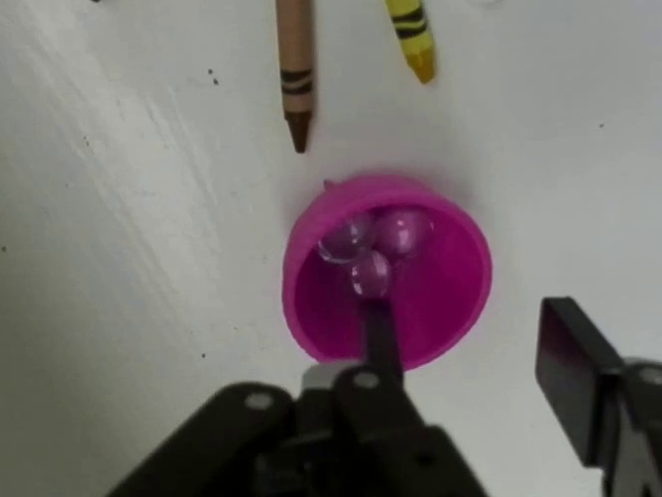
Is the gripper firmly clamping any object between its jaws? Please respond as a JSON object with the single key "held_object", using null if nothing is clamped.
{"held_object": null}
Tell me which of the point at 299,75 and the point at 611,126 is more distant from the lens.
point at 611,126
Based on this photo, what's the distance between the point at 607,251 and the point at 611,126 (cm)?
4.6
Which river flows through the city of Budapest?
The Danube
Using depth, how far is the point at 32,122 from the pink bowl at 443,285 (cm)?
12.3
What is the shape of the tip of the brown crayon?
A tapered, cone-like point
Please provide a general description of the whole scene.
A pink bowl containing several clear, shiny objects rests on a pale surface marked with small dark specks. A brown crayon and a yellow crayon lie beyond it, near the top of the view. Dark gripper parts extend into the view from the bottom and the right.
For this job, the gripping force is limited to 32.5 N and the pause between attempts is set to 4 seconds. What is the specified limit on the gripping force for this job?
The gripping force is limited to 32.5 N.
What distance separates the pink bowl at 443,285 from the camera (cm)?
21.7
